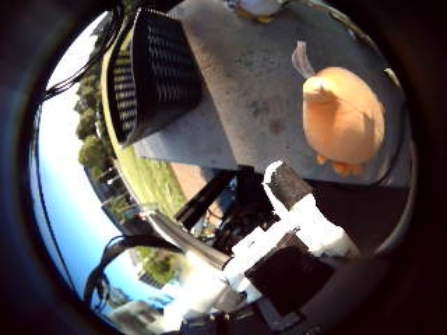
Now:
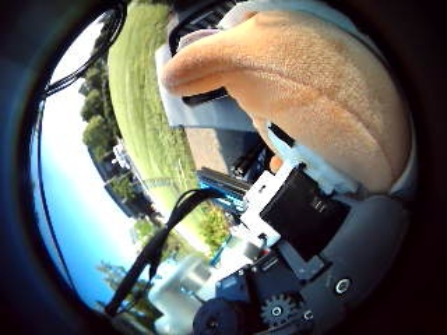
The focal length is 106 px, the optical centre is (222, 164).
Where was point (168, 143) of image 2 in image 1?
[154, 166]
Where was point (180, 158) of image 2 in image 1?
[167, 182]
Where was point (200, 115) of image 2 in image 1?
[154, 147]
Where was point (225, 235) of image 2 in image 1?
hidden
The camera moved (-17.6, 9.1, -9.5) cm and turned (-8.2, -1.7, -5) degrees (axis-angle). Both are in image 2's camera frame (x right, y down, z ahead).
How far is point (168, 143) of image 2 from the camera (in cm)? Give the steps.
In image 1: (154, 166)
Lens distortion: too large to triangulate
Depth by eye ~ 205.7 cm
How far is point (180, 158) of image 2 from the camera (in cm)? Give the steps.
In image 1: (167, 182)
Lens distortion: small
With the camera's turn undone = (167, 182) rotated by (8.2, 1.7, 5) degrees = (171, 162)
Disparity in x = 171 - 180 = -9 px, too small to triangulate
Depth by eye ~ 205.1 cm
